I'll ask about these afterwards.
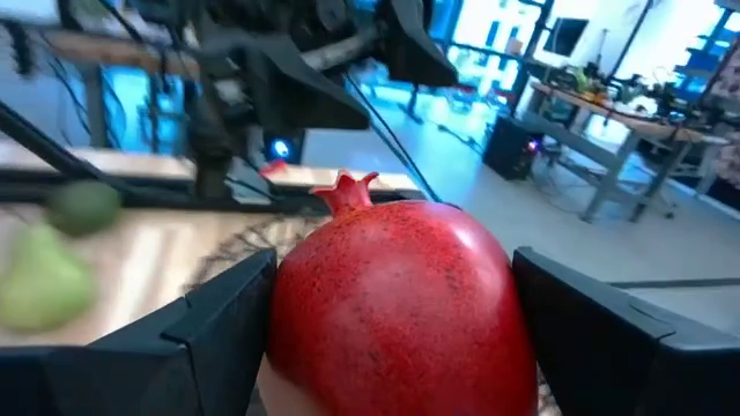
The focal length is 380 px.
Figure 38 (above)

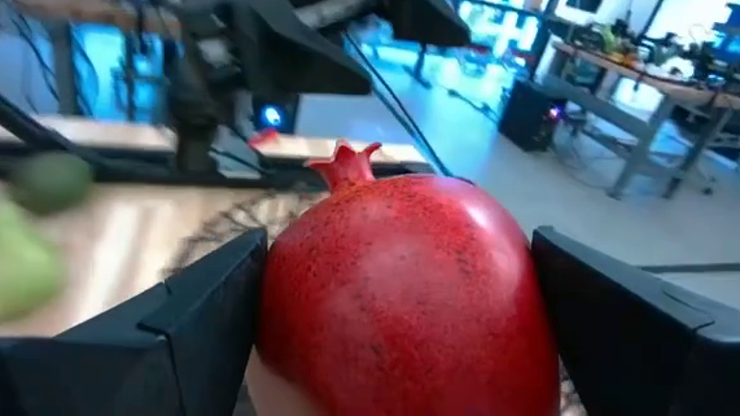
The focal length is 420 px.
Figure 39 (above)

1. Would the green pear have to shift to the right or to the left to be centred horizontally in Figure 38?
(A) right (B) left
(A)
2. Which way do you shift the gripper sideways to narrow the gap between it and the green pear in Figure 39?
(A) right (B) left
(B)
